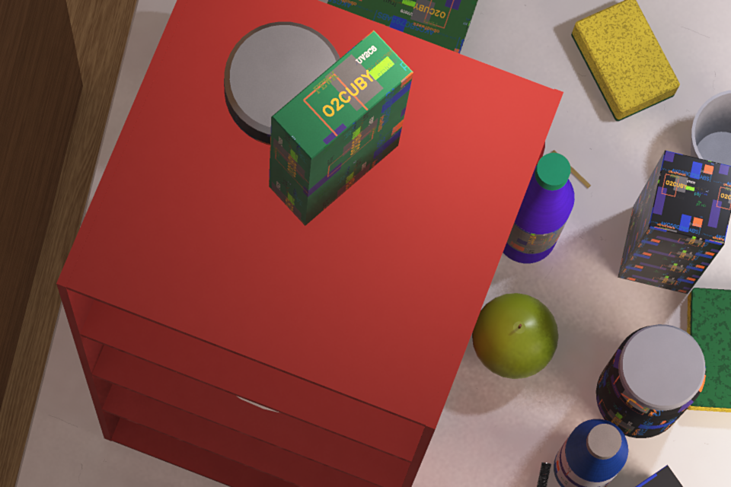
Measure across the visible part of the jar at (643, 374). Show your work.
True span ≈ 8.2 cm
Edges: (615, 352), (687, 408)
Span in pixels = √((687 − 615)² + (408 − 352)²) = 91 px
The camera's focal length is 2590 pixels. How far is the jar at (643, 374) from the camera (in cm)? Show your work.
Depth = focal length × true span / span in pixels = 2590 × 8.2 / 91 = 233.4 cm
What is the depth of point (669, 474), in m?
2.378
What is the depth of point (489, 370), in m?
2.469
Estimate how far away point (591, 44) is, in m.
2.516
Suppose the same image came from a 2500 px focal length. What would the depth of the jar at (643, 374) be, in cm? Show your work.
Depth = focal length × true span / span in pixels = 2500 × 8.2 / 91 = 225.3 cm
